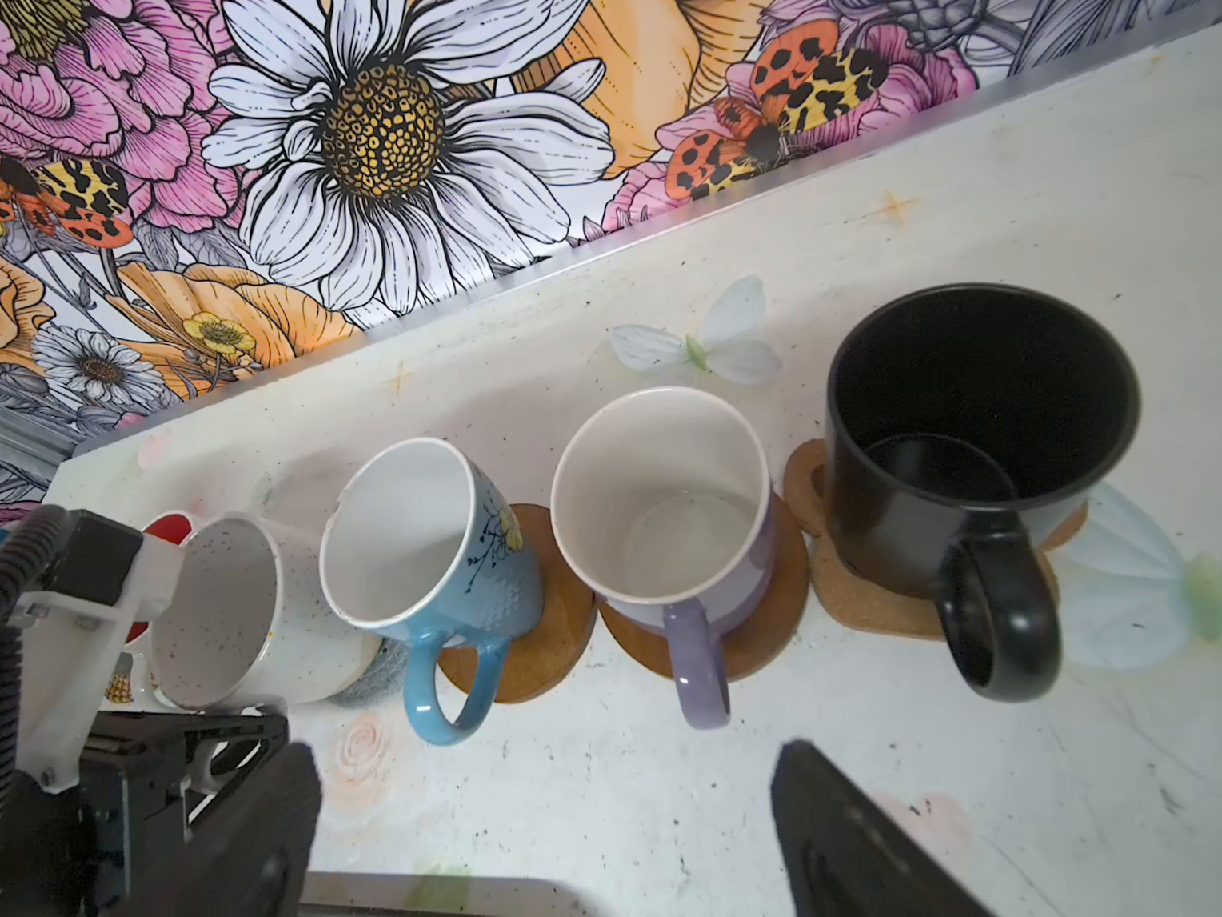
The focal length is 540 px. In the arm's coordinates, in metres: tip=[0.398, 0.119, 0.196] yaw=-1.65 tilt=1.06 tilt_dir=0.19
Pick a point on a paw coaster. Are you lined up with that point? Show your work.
Paw coaster: at (864, 596)
Spot straight below the gripper: (714, 790)
Gap right in the picture ≈ 0.080 m
Gap up in the picture ≈ 0.072 m
Picture right, in the arm's axes = (cos(yaw), sin(yaw)) = (cos(-1.65), sin(-1.65)) = (-0.079, -0.997)
Picture up, in the arm's axes = (-sin(yaw), cos(yaw)) = (0.997, -0.079)
Move = gap right × picture right + gap up × picture up = 0.080 × (-0.079, -0.997) + 0.072 × (0.997, -0.079) = (0.065, -0.085) m
New position = tip + move = (0.398, 0.119) + (0.065, -0.085) = (0.463, 0.034) m
Length of the move = √(0.065² + (-0.085)²) = 0.107 m
Lined up (within 0.02 m)? 0.107 ≥ 0.02, so no
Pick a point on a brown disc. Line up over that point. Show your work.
Brown disc: at (539, 646)
Spot straight below the gripper: (714, 790)
Gap right in the picture ≈ -0.082 m
Gap up in the picture ≈ 0.065 m
Picture right, in the arm's axes = (cos(yaw), sin(yaw)) = (cos(-1.65), sin(-1.65)) = (-0.079, -0.997)
Picture up, in the arm's axes = (-sin(yaw), cos(yaw)) = (0.997, -0.079)
Move = gap right × picture right + gap up × picture up = -0.082 × (-0.079, -0.997) + 0.065 × (0.997, -0.079) = (0.071, 0.077) m
New position = tip + move = (0.398, 0.119) + (0.071, 0.077) = (0.469, 0.196) m
Length of the move = √(0.071² + 0.077²) = 0.105 m
Lined up already (within 0.02 m)? 0.105 ≥ 0.02, so no
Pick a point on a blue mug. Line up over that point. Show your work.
Blue mug: at (423, 539)
Spot straight below the gripper: (714, 790)
Gap right in the picture ≈ -0.126 m
Gap up in the picture ≈ 0.110 m
Picture right, in the arm's axes = (cos(yaw), sin(yaw)) = (cos(-1.65), sin(-1.65)) = (-0.079, -0.997)
Picture up, in the arm's axes = (-sin(yaw), cos(yaw)) = (0.997, -0.079)
Move = gap right × picture right + gap up × picture up = -0.126 × (-0.079, -0.997) + 0.110 × (0.997, -0.079) = (0.120, 0.117) m
New position = tip + move = (0.398, 0.119) + (0.120, 0.117) = (0.518, 0.236) m
Length of the move = √(0.120² + 0.117²) = 0.168 m
Lined up already (within 0.02 m)? 0.168 ≥ 0.02, so no
